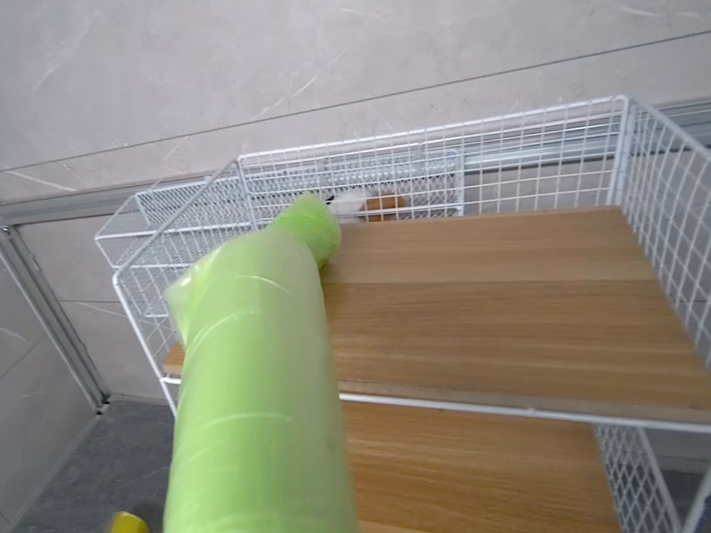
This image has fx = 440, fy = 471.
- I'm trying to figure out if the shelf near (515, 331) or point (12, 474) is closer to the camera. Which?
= shelf near (515, 331)
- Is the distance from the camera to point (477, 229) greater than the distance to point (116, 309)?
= no
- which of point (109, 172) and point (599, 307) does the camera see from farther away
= point (109, 172)
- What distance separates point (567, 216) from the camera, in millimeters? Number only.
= 367
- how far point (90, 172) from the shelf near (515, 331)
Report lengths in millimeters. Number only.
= 626
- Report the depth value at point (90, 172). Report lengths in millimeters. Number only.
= 617
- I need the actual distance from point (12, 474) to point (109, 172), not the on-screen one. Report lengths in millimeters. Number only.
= 570
